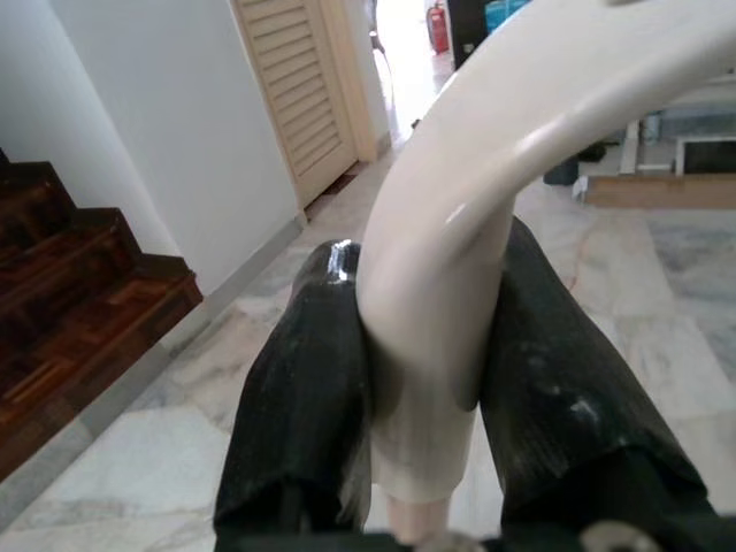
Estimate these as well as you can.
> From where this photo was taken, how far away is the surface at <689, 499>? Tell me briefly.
Close to 83 mm.
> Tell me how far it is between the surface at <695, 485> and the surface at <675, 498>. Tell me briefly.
approx 6 mm
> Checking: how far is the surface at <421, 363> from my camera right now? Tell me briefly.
68 mm or so.
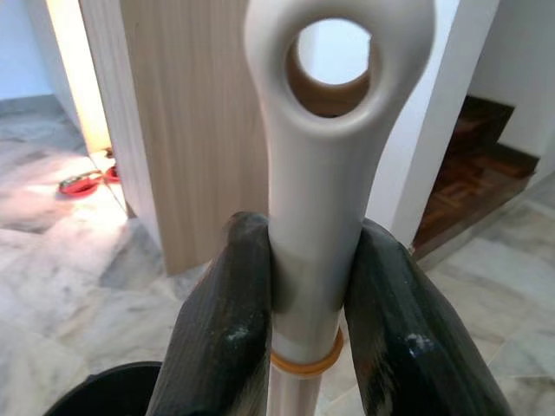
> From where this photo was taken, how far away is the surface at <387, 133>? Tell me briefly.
Close to 69 mm.
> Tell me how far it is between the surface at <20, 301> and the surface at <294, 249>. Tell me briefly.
approx 1221 mm
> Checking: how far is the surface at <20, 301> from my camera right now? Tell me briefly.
1006 mm or so.
